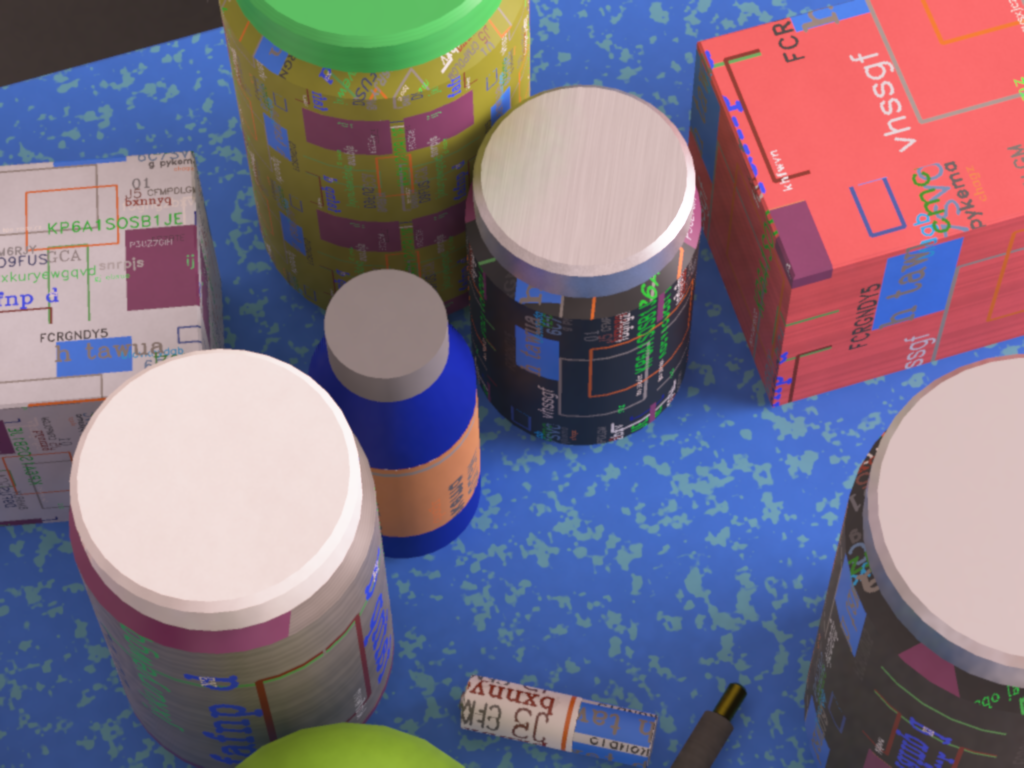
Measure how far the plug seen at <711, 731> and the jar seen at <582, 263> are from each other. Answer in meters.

0.131 m.

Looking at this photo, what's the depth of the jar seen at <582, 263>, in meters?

0.699 m.

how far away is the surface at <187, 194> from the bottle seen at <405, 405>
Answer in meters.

0.088 m.

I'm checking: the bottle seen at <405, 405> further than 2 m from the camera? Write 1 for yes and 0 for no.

0

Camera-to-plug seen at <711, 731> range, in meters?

0.742 m.

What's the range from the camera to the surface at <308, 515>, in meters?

0.653 m.

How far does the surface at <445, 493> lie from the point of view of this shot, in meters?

0.746 m.

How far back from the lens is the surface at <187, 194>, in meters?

0.741 m.

